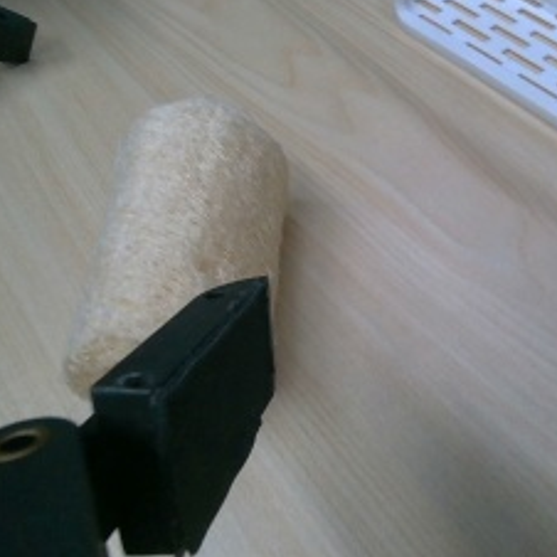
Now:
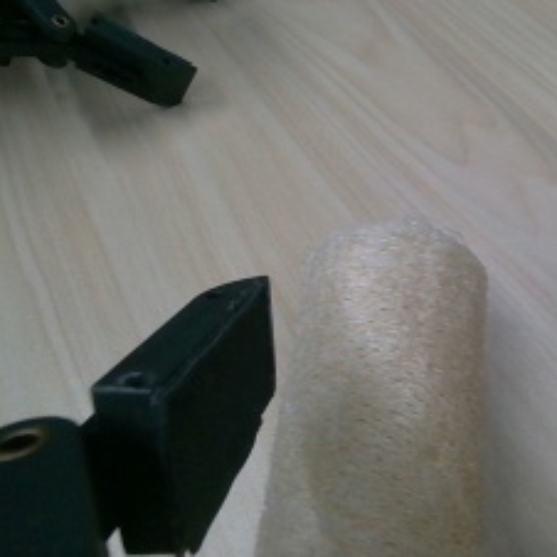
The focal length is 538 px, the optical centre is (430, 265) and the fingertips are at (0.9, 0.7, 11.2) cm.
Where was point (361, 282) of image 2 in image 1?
[150, 146]
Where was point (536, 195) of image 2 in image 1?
[353, 104]
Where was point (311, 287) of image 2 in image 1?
[118, 164]
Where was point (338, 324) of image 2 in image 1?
[131, 178]
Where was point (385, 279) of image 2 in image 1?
[171, 142]
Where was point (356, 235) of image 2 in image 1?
[150, 114]
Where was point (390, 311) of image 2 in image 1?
[175, 165]
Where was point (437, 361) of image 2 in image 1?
[217, 200]
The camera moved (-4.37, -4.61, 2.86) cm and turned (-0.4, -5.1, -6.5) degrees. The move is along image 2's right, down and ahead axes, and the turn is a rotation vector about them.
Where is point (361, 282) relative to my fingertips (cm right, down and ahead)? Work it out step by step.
In image 1: (150, 146)
Lens distortion: small
With the camera's turn undone = (150, 146) rotated by (0.4, 5.1, 6.5) degrees = (222, 120)
Disparity in y = 120 - 282 = -162 px
Pixels from centre = 120 - 265 = -145 px
Depth = (focal length × move down - pixels from centre × move ahead) / disparity = (538 × (-4.61) - (-145) × 2.86) / (-162) = (-2480.18 - (-414.7)) / (-162) = -2065.48 / (-162) = 12.7 cm
Right of the camera = (x - centre x) × depth / focal length = (361 - 430) × 12.7 / 538 = -1.6 cm
Down from the camera = (y - centre y) × depth / focal length = (282 - 265) × 12.7 / 538 = 0.4 cm
From the fingertips = (right, down, depth) - fingertips = (-1.6, 0.4, 12.7) - (0.9, 0.7, 11.2) = (-2.5, -0.3, 1.5) cm
Would closing now pinch that exact spot? maybe
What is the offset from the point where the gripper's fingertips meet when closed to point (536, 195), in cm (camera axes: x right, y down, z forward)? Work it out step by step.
In image 1: (353, 104)
Lens distortion: small
With the camera's turn undone = (353, 104) rotated by (0.4, 5.1, 6.5) degrees = (420, 96)
Disparity in x = 420 - 536 = -116 px
Pixels from centre = 420 - 430 = -10 px
Depth = (focal length × move right - pixels from centre × move ahead) / disparity = (538 × (-4.37) - (-10) × 2.86) / (-116) = (-2351.06 - (-28.6)) / (-116) = -2322.46 / (-116) = 20.0 cm
Right of the camera = (x - centre x) × depth / focal length = (536 - 430) × 20.0 / 538 = 3.9 cm
Down from the camera = (y - centre y) × depth / focal length = (195 - 265) × 20.0 / 538 = -2.6 cm
From the fingertips = (right, down, depth) - fingertips = (3.9, -2.6, 20.0) - (0.9, 0.7, 11.2) = (3.0, -3.3, 8.8) cm
Would closing now pinch that exact spot? no
